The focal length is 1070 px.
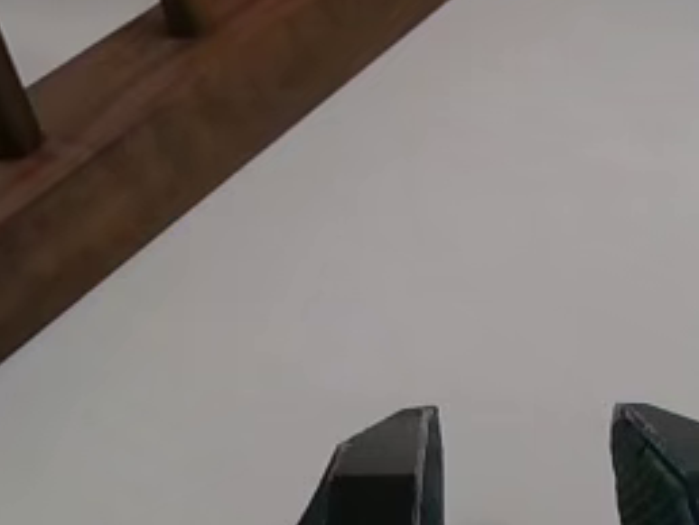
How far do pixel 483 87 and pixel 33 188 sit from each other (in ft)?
0.250

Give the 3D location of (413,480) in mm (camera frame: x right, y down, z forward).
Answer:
(5, 17, 80)

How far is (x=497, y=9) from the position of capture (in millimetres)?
201

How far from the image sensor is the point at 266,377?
137mm

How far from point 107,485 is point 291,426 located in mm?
23

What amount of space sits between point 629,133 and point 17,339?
3.77 inches

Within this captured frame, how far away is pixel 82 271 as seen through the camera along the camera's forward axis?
0.507 feet

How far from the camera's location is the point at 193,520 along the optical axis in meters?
0.121

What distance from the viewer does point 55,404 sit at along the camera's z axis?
0.456ft

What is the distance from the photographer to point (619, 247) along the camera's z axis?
0.481 ft

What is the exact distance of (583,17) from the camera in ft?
0.641

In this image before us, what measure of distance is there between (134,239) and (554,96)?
7.2 cm

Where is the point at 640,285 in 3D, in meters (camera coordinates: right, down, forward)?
(0.039, 0.003, 0.140)

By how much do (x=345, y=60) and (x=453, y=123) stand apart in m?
0.024

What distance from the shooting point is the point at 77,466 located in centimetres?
13.0

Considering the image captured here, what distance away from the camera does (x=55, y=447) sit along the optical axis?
0.133m

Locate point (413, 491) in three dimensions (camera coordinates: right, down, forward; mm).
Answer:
(5, 17, 79)
